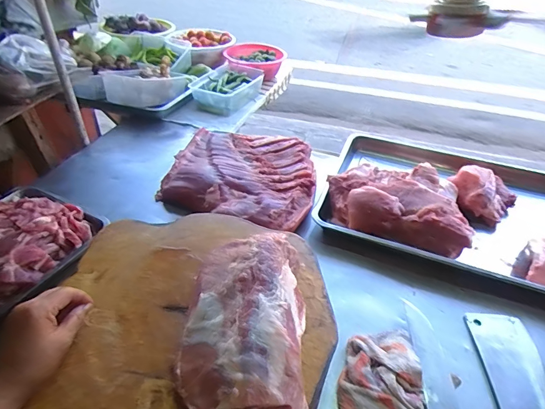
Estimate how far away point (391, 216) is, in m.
0.732
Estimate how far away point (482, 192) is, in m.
0.772
